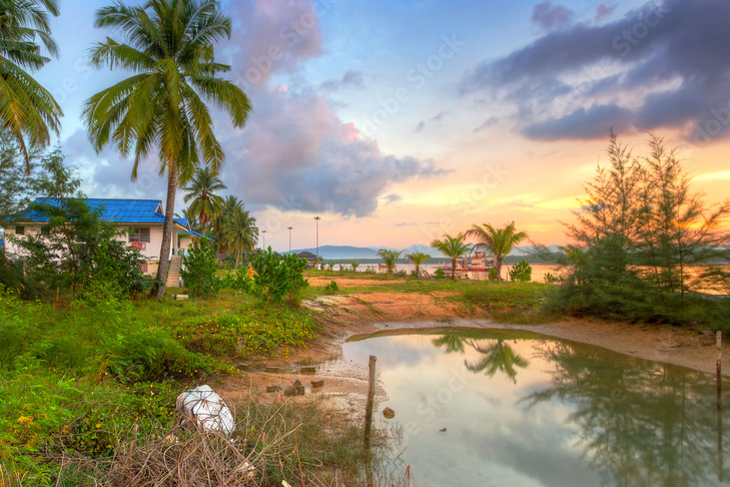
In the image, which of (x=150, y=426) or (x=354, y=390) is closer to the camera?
(x=150, y=426)

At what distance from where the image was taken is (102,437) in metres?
4.32

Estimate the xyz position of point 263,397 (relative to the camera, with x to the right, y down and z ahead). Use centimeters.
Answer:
(-186, 280, 764)

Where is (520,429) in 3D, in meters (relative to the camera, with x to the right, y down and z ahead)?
(2.84, 3.44, 8.08)

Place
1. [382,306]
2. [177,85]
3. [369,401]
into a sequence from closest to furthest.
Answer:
[369,401] < [177,85] < [382,306]

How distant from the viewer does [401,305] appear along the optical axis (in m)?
21.3

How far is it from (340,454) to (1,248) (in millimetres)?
16752

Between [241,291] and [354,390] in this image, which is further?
[241,291]

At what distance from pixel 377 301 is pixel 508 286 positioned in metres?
10.3

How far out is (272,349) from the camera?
11327mm

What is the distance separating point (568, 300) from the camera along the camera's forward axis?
18364 millimetres

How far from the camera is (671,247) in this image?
14.8 metres

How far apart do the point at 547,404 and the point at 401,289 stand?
17805 millimetres

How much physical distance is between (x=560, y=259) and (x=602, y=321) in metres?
2.88

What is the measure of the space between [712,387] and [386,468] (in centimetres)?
944

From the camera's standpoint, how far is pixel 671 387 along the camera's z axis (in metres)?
11.0

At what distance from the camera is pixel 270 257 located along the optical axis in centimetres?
1548

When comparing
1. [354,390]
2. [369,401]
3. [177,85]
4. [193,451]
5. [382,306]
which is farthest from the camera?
[382,306]

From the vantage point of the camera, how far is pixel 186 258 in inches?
672

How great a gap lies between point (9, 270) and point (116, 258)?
3.79 meters

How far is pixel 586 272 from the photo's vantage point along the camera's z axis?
678 inches

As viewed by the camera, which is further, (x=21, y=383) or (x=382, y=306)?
(x=382, y=306)

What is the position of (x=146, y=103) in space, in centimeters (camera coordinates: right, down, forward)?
(-716, -456, 1365)
